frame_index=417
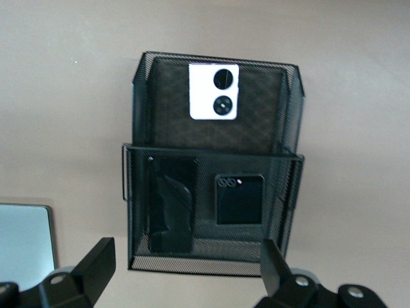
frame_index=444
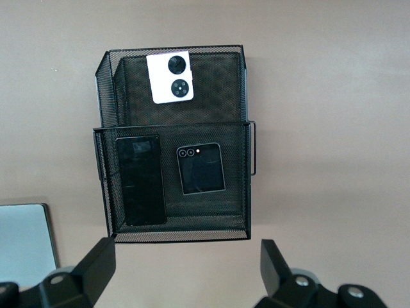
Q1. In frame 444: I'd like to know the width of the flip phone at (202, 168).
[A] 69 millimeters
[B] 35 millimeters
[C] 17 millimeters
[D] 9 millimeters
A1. A

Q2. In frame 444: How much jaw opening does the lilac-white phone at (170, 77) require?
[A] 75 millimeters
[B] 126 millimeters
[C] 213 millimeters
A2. A

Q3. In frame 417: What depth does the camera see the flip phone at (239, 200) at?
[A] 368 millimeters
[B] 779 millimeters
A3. A

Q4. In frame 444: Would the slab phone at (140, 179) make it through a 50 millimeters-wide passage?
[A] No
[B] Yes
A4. A

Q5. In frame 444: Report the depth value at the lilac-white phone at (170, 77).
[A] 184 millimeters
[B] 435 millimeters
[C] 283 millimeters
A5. B

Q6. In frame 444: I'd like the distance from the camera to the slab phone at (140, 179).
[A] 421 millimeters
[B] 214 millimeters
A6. A

